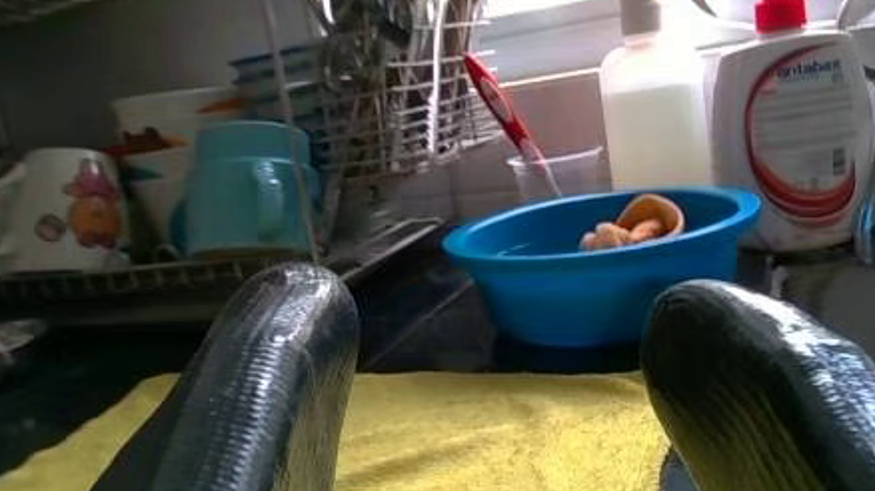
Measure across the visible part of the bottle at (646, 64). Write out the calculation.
Physical span ≈ 6.6 cm
Opposite edges: (601, 66), (699, 63)
Apparent span = sqrt((699 - 601)^2 + (66 - 63)^2) = 98 px
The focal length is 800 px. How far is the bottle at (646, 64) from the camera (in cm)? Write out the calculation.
Distance from the camera = focal length * physical span / apparent span = 800 * 6.6 / 98 = 53.9 cm
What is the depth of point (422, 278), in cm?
57.6
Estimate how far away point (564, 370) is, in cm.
37.0
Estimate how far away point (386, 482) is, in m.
0.292
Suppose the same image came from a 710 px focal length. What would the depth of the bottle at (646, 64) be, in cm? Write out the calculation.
Distance from the camera = focal length * physical span / apparent span = 710 * 6.6 / 98 = 47.8 cm
